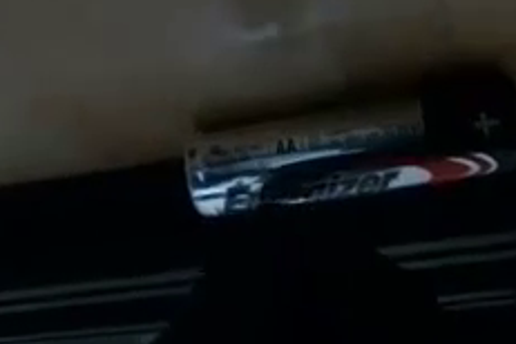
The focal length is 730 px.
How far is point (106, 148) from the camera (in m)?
0.127
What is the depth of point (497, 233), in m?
0.109
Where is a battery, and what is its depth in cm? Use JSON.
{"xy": [441, 137], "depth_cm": 9.9}
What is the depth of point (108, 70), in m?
0.101
